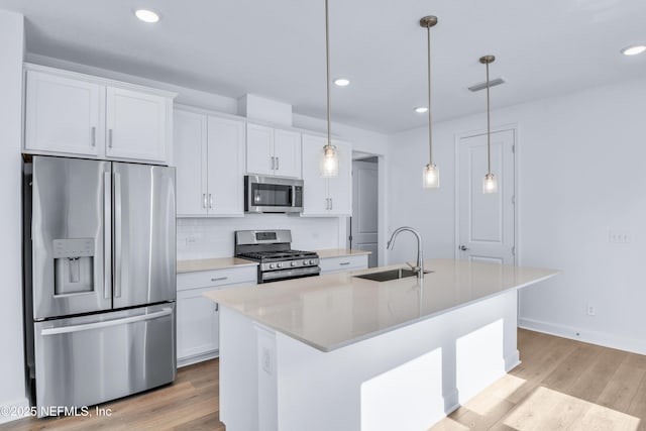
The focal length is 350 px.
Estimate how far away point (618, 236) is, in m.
3.55
